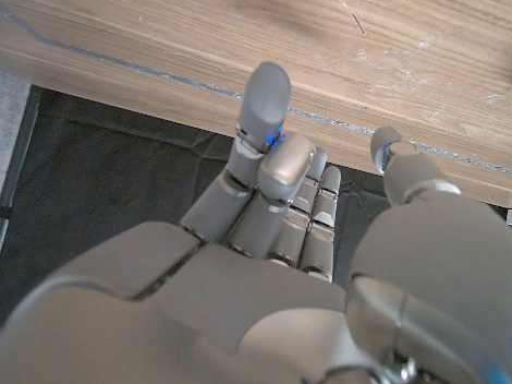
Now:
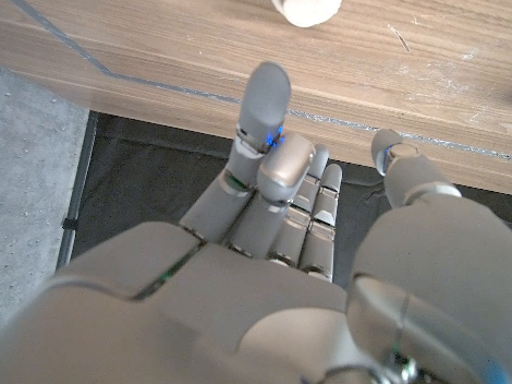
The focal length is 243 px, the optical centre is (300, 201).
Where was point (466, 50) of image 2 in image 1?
[422, 37]
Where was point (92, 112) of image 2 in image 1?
[34, 87]
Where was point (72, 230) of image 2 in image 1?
[4, 219]
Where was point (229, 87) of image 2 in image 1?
[180, 65]
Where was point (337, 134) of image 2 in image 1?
[303, 128]
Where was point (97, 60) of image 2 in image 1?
[21, 19]
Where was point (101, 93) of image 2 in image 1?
[40, 63]
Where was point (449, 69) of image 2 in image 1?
[406, 58]
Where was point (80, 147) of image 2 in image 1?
[17, 125]
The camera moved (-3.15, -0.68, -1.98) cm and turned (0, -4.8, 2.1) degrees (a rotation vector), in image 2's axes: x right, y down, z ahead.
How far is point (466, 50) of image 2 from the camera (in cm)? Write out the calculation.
Same point in image 1: (422, 37)
Lens distortion: small, but non-square pixels can throw off triangulation
Depth ≈ 20.3 cm
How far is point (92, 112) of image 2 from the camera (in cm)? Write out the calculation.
Same point in image 1: (34, 87)
Lens distortion: small, but non-square pixels can throw off triangulation
Depth ≈ 61.4 cm
